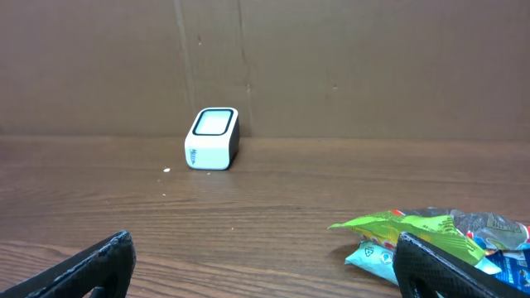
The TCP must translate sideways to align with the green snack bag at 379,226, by 0.115 meters right.
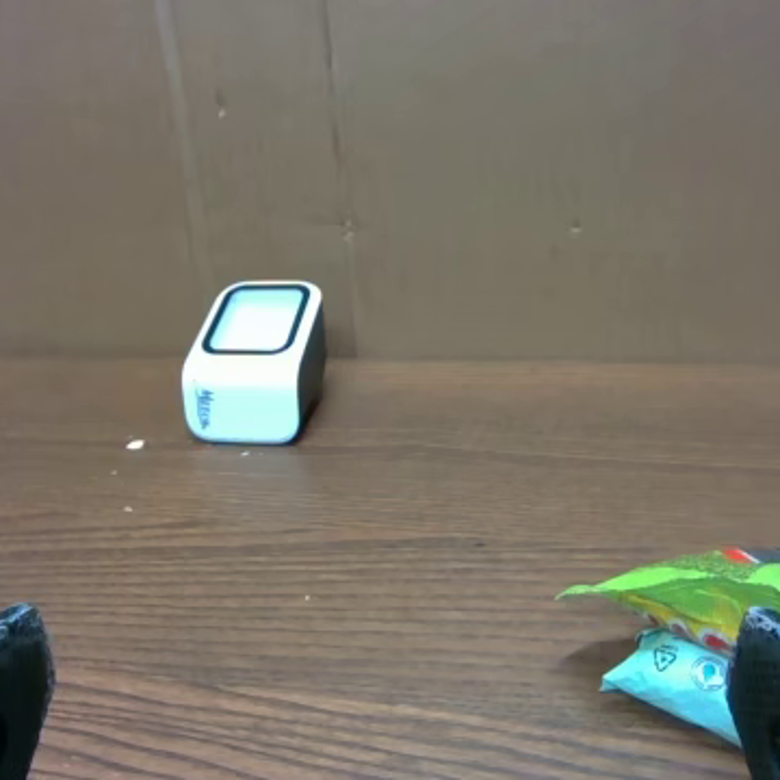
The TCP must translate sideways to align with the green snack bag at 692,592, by 0.115 meters right.
